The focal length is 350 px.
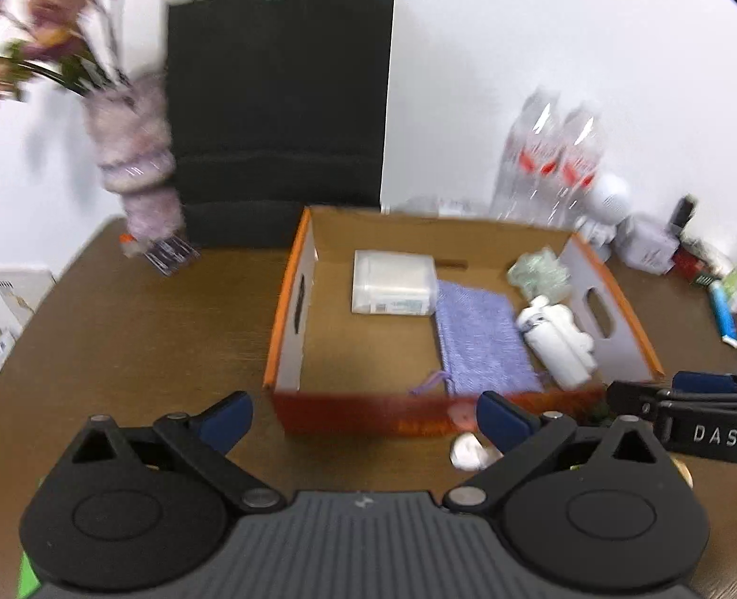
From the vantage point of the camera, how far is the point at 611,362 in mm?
297

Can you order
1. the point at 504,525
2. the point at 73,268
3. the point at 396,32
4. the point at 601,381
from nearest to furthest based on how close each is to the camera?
the point at 504,525 → the point at 601,381 → the point at 396,32 → the point at 73,268

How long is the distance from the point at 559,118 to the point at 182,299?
538 millimetres

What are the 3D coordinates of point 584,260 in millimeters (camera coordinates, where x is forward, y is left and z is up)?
(361, -254, 47)

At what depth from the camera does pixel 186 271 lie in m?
0.396

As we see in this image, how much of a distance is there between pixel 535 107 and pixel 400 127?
0.185 meters

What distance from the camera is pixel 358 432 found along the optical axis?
257mm

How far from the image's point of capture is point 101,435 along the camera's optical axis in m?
0.070

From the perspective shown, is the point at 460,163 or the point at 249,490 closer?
the point at 249,490

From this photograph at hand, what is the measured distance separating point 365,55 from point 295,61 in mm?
69

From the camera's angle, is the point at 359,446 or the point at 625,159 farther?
the point at 625,159

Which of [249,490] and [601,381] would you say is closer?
[249,490]

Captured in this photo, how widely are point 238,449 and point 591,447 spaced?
24.9 centimetres

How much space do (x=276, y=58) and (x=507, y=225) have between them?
310mm

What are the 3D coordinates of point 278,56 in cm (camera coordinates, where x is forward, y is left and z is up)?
(28.1, 8.8, 24.0)

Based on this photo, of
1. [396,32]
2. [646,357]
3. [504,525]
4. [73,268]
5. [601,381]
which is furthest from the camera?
[73,268]

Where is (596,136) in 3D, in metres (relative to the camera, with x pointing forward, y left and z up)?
(0.374, -0.313, 0.225)

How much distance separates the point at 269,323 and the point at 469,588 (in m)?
0.329

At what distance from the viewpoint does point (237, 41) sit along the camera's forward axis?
0.268 m

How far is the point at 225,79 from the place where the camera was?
293 mm

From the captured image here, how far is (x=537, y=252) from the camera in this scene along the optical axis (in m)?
0.405

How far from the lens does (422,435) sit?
0.865 feet

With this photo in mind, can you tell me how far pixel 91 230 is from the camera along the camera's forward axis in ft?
1.758
